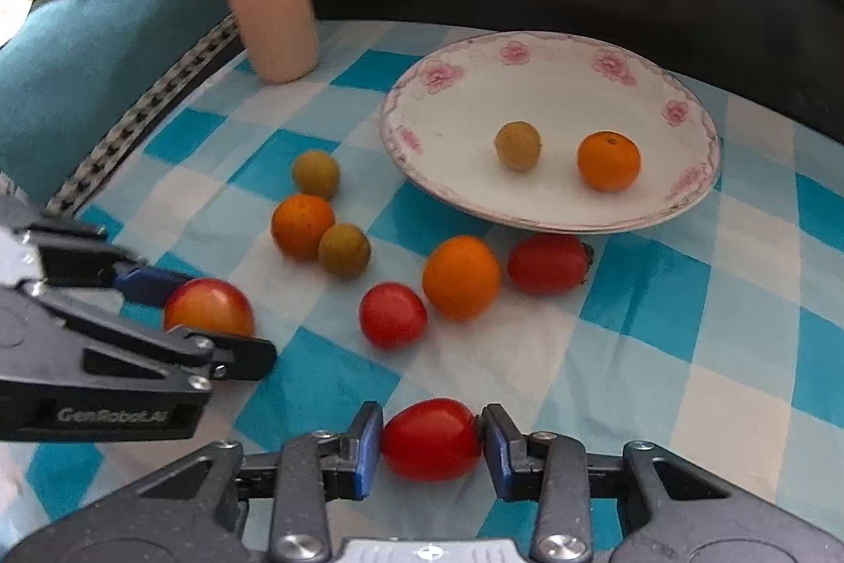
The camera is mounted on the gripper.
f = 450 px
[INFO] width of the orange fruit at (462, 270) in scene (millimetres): 32
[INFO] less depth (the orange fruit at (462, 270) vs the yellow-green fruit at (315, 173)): orange fruit
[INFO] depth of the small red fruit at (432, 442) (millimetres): 130
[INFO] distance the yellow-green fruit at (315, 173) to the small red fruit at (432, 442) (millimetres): 161
